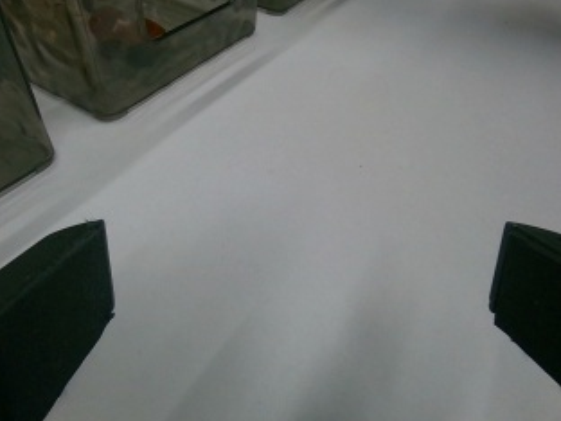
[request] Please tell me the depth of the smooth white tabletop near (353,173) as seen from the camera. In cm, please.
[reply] approximately 20.5 centimetres
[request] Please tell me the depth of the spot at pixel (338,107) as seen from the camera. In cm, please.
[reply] approximately 24.3 centimetres
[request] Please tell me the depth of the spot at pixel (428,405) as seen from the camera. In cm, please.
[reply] approximately 13.4 centimetres
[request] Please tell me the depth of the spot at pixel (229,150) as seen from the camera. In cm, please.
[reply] approximately 20.6 centimetres
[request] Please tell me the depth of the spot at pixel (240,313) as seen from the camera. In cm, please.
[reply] approximately 14.7 centimetres
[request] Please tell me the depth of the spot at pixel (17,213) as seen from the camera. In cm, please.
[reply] approximately 16.5 centimetres
